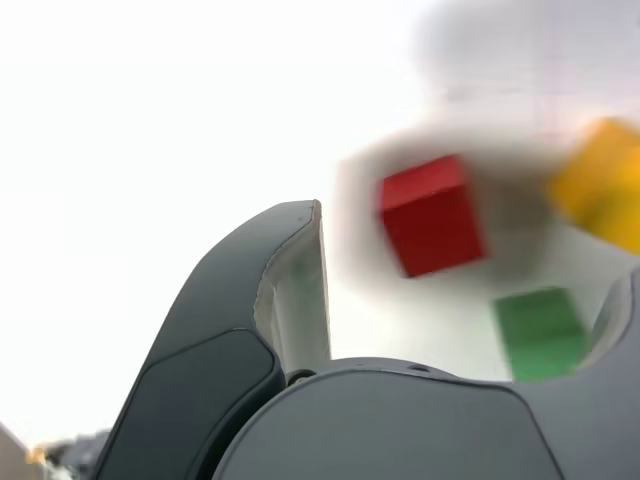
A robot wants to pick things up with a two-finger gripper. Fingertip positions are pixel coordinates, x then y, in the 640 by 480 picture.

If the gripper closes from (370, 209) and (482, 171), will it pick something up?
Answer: Yes

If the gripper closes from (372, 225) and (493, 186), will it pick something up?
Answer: Yes

